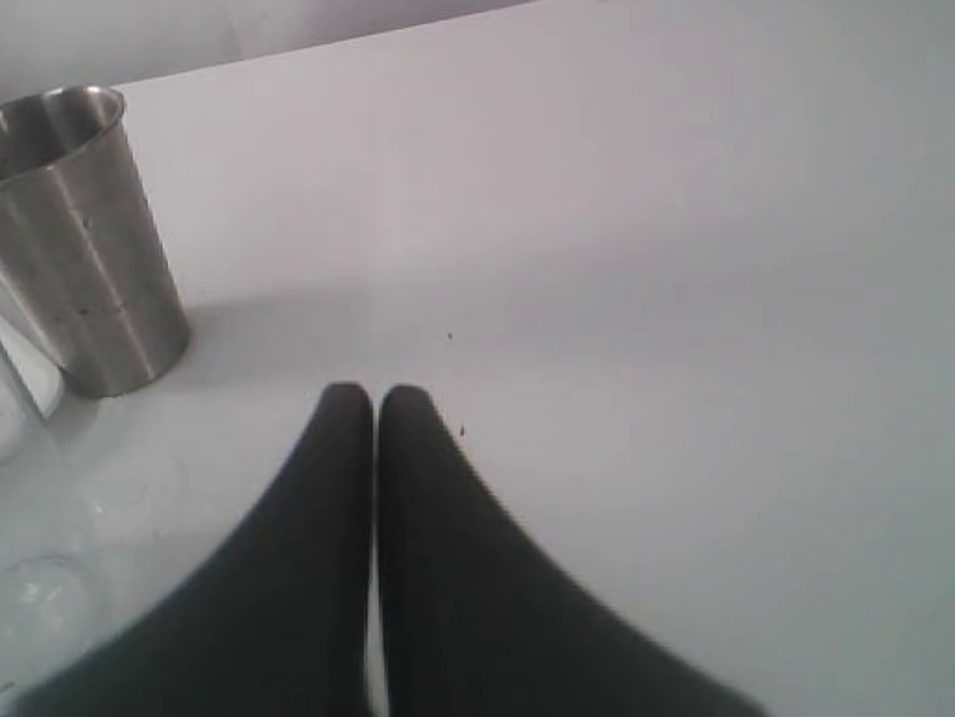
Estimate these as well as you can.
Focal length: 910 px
To line up with the steel tumbler at (71, 246), the gripper must shift left.
Along the gripper's pointing direction, the steel tumbler at (71, 246) lies ahead of the fingertips by 28 centimeters.
